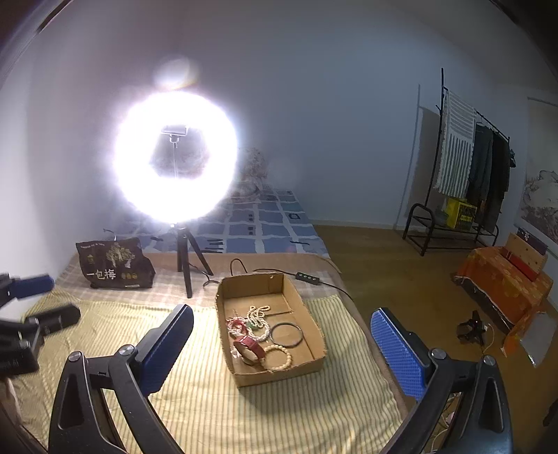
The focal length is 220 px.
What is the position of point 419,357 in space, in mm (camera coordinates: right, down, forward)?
(54, 44, 62)

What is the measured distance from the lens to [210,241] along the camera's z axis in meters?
0.820

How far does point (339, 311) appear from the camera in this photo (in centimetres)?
49.7

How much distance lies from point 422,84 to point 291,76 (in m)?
1.351

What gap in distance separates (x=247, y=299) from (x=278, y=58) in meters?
1.766

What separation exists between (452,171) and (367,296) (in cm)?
141.0

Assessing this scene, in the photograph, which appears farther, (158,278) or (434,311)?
(434,311)

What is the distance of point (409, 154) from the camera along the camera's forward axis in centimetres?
169.3

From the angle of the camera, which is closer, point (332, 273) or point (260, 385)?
point (260, 385)

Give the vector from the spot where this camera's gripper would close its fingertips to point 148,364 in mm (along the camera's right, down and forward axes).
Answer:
(-52, 10, -68)

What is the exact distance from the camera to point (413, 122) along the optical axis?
153.1 cm

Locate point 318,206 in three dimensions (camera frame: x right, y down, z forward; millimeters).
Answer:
(341, -327, 1886)

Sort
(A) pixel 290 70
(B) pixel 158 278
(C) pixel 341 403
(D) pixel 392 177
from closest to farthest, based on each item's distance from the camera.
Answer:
1. (C) pixel 341 403
2. (B) pixel 158 278
3. (A) pixel 290 70
4. (D) pixel 392 177

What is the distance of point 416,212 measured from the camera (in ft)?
5.959

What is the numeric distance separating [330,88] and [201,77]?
1053 mm

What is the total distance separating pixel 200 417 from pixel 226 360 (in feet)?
0.392

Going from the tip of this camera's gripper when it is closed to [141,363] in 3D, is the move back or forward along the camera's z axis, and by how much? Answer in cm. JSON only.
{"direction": "back", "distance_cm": 7.0}

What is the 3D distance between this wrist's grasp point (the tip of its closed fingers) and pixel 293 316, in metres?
0.375

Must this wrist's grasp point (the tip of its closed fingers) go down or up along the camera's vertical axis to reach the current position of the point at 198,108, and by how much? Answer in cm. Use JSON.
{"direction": "up", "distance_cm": 31.3}

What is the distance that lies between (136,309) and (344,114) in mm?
1870

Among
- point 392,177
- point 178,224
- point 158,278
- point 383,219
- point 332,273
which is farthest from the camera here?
point 383,219

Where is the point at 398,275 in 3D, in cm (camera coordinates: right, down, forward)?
(79.4, 21.6, 127.7)

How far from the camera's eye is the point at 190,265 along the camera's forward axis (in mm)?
634

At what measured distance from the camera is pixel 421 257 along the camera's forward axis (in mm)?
1515

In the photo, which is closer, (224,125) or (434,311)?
(224,125)

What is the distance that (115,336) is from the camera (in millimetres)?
345

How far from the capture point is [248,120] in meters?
1.478
